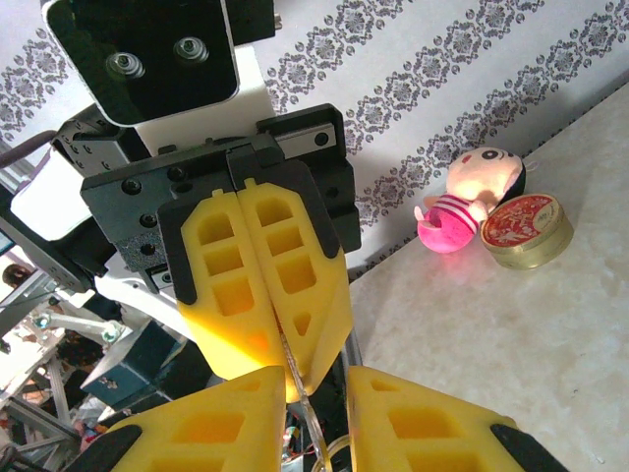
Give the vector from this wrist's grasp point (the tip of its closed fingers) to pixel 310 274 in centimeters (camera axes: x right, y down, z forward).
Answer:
(-0.2, -2.5, 2.2)

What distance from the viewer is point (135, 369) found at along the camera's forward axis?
0.755 meters

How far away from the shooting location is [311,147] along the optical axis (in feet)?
0.526

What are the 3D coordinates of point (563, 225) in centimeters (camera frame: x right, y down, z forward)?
(28.9, -1.7, 44.5)

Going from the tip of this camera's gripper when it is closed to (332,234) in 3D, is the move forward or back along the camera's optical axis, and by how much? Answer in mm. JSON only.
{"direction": "forward", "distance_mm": 24}

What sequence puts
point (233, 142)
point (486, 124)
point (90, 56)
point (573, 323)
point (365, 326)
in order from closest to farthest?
point (90, 56) → point (233, 142) → point (573, 323) → point (365, 326) → point (486, 124)

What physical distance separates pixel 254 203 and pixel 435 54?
2.054 feet

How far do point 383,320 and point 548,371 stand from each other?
250 mm

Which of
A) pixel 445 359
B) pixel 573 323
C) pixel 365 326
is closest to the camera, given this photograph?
pixel 573 323

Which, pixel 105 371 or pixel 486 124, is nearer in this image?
pixel 486 124

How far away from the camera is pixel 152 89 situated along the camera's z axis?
0.113 metres

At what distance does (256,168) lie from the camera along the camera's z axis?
0.131m

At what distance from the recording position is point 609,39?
24.75 inches

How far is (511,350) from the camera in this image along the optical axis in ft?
1.321

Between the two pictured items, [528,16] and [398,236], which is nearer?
[528,16]

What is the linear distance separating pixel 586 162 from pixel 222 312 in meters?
0.597

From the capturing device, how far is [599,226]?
1.445ft

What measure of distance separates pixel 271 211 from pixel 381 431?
0.080 meters

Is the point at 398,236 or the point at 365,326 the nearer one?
the point at 365,326

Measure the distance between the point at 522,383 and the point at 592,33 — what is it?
0.595m

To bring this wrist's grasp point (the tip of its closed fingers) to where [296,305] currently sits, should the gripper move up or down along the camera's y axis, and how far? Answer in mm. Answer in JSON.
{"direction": "up", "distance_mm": 17}

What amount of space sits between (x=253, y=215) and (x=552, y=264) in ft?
1.447

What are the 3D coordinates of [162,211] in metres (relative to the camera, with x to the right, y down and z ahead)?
(-0.048, -0.009, 0.121)

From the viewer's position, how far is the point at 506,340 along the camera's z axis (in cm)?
41.4

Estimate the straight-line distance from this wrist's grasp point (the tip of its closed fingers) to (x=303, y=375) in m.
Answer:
0.007

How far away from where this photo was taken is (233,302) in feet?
0.365

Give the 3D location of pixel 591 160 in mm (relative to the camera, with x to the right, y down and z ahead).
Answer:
(381, -109, 527)
